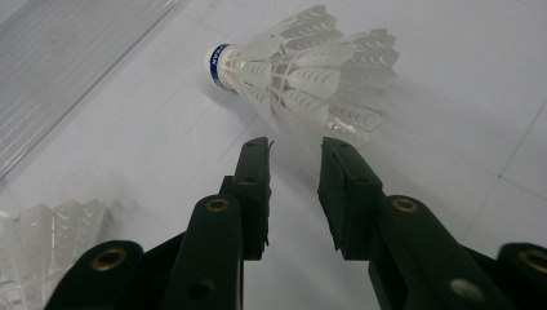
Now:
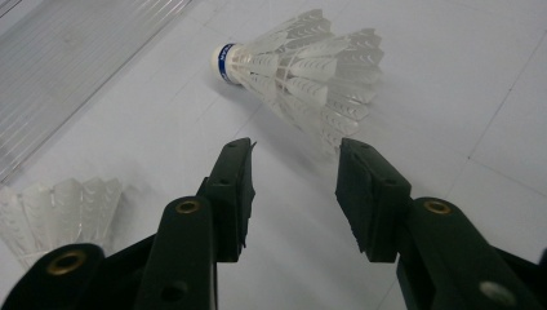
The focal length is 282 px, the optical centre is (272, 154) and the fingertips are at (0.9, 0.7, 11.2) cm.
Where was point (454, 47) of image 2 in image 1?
[481, 44]
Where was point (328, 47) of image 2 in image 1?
[332, 52]
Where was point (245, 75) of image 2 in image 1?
[238, 81]
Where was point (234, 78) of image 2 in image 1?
[227, 83]
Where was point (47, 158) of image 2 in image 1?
[31, 170]
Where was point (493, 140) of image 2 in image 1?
[530, 155]
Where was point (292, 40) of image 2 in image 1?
[292, 39]
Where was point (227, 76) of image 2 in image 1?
[220, 82]
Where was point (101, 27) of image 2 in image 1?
[90, 26]
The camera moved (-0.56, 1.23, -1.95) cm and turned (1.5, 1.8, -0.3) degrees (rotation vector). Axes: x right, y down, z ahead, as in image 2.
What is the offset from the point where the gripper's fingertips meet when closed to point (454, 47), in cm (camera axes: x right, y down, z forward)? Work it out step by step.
Match in image 1: (481, 44)
Lens distortion: small
Corrected for the turn = (481, 44) rotated by (-1.5, -1.8, 0.3) degrees = (466, 56)
Disparity in x = 466 - 454 = 12 px
Pixels from centre = 466 - 272 = 194 px
Depth = (focal length * move right - pixels from centre * move ahead) / disparity = (282 * (-0.56) - 194 * (-1.95)) / 12 = (-157.92 - (-378.3)) / 12 = 220.38 / 12 = 18.4 cm
Right of the camera ≈ 12.1 cm
Down from the camera ≈ -7.1 cm
Offset = (right, down, depth) - fingertips = (12.1, -7.1, 18.4) - (0.9, 0.7, 11.2) = (11.2, -7.8, 7.2) cm
Between the fingers? no
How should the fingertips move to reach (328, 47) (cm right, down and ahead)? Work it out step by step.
Match in image 1: (332, 52)
Lens distortion: small
Corrected for the turn = (332, 52) rotated by (-1.5, -1.8, 0.3) degrees = (323, 61)
Disparity in y = 61 - 47 = 14 px
Pixels from centre = 61 - 154 = -93 px
Depth = (focal length * move down - pixels from centre * move ahead) / disparity = (282 * 1.23 - (-93) * (-1.95)) / 14 = (346.86 - 181.35) / 14 = 165.51 / 14 = 11.8 cm
Right of the camera = (x - centre x) * depth / focal length = (328 - 272) * 11.8 / 282 = 2.3 cm
Down from the camera = (y - centre y) * depth / focal length = (47 - 154) * 11.8 / 282 = -4.5 cm
Offset = (right, down, depth) - fingertips = (2.3, -4.5, 11.8) - (0.9, 0.7, 11.2) = (1.4, -5.2, 0.6) cm
Between the fingers? no
